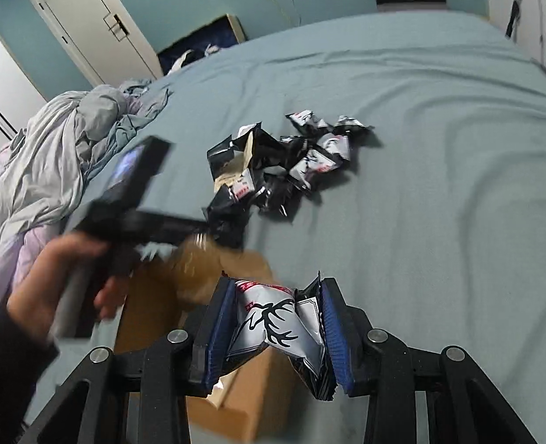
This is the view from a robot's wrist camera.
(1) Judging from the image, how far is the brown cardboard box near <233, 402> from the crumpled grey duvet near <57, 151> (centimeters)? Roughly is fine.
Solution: ~80 centimetres.
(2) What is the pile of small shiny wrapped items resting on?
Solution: The pile is resting on the grey-green sheet.
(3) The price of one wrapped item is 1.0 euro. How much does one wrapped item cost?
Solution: One wrapped item costs 1.0 euro.
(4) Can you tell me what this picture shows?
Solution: My black gripper is holding a shiny wrapped item above a grey-green sheet, with more wrapped items, an open brown box and a person's hand holding a black device nearby.
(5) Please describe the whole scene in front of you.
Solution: A wrinkled grey-green sheet covers most of the view, with a pile of shiny dark wrapped items on it and crumpled fabric to the left. On the left, a person's hand holds a black device near an open brown box. My black gripper is in the foreground with a wrapped item between its jaws.
